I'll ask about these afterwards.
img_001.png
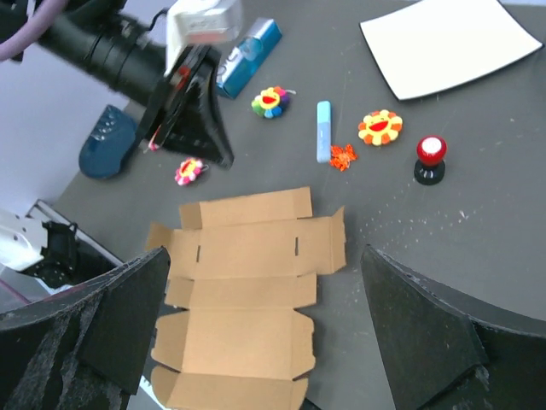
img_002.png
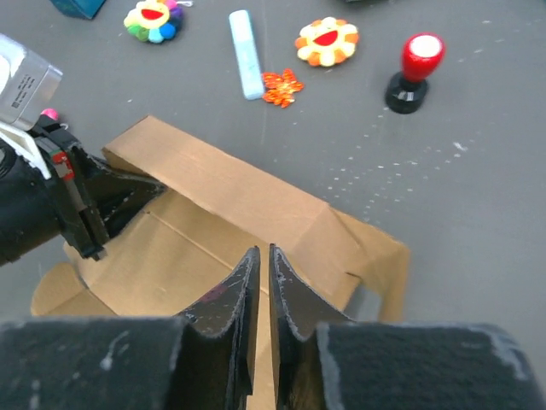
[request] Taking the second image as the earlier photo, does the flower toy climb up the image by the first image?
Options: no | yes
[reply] no
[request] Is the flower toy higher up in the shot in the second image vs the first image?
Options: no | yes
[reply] yes
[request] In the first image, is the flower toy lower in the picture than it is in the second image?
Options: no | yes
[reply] yes
